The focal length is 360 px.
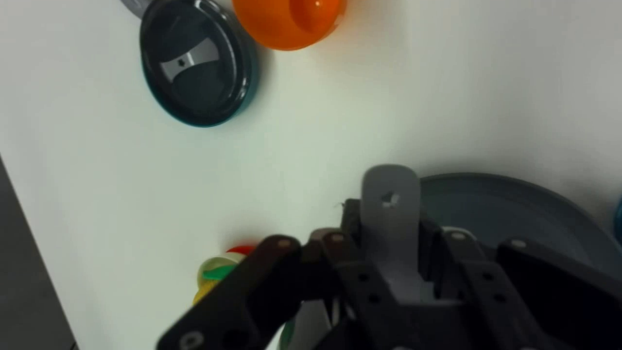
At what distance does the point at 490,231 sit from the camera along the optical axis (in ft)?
0.993

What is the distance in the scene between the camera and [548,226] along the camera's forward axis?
0.929ft

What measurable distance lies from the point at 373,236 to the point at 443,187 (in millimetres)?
175

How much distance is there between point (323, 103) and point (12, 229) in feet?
3.459

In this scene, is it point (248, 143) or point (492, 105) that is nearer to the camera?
point (492, 105)

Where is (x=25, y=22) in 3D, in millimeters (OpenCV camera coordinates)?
(-320, -172, 399)

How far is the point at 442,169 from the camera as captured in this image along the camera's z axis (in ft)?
1.042

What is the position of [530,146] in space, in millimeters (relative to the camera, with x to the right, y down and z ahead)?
(178, -25, 291)

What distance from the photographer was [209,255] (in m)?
0.424

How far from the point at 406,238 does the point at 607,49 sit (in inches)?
9.30

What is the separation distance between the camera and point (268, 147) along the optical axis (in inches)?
14.20

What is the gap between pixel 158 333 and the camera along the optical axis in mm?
498

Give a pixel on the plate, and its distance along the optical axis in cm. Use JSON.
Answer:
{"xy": [510, 209], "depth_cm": 29.1}

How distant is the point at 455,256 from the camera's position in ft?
0.393

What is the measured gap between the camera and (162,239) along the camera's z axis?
440mm

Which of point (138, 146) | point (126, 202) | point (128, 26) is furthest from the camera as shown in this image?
point (126, 202)

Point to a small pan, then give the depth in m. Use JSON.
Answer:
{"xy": [199, 63], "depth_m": 0.305}

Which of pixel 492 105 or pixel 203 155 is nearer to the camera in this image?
pixel 492 105

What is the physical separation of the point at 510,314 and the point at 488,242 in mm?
246
